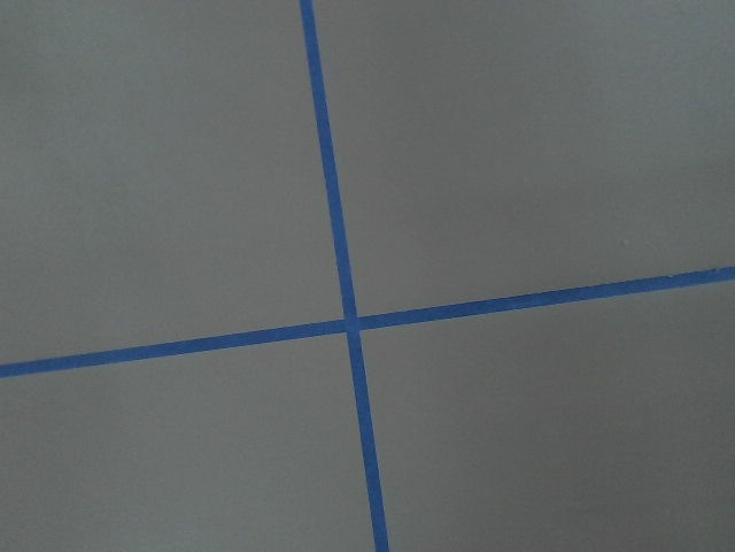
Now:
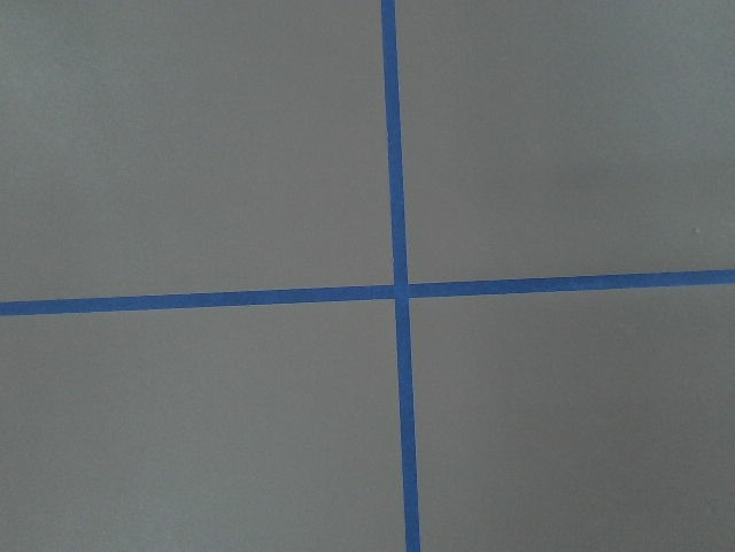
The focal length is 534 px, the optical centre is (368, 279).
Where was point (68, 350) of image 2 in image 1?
[52, 406]
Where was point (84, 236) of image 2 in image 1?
[58, 300]
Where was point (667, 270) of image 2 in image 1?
[600, 282]
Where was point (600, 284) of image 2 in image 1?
[537, 301]
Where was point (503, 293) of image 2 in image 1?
[447, 318]
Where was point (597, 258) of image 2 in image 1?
[532, 277]
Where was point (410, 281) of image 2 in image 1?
[359, 314]
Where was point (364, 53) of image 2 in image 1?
[298, 108]
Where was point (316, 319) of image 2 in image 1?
[275, 358]
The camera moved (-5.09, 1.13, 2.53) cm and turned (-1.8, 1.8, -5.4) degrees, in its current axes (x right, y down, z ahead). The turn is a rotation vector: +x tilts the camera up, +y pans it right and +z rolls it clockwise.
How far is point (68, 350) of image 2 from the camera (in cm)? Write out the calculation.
In image 1: (52, 406)
Lens distortion: small
With the camera's turn undone = (52, 406) rotated by (1.8, -1.8, 5.4) degrees = (21, 359)
Disparity in x = 21 − 68 = -47 px
Pixels from centre = 21 − 368 = -347 px
Depth = (focal length × move right − pixels from centre × move ahead) / disparity = (534 × (-5.09) − (-347) × 2.53) / (-47) = (-2718.06 − (-877.91)) / (-47) = -1840.15 / (-47) = 39.2 cm
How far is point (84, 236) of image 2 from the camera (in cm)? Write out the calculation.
In image 1: (58, 300)
Lens distortion: small
With the camera's turn undone = (58, 300) rotated by (1.8, -1.8, 5.4) degrees = (35, 253)
Disparity in x = 35 − 84 = -49 px
Pixels from centre = 35 − 368 = -333 px
Depth = (focal length × move right − pixels from centre × move ahead) / disparity = (534 × (-5.09) − (-333) × 2.53) / (-49) = (-2718.06 − (-842.49)) / (-49) = -1875.57 / (-49) = 38.3 cm
